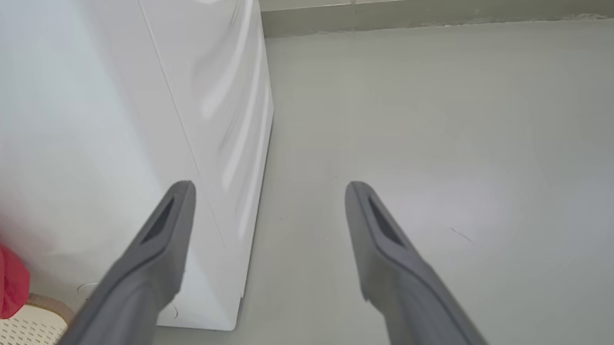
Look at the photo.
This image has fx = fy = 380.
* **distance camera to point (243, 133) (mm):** 464
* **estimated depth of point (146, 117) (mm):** 218
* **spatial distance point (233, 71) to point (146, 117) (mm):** 220
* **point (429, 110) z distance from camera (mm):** 709
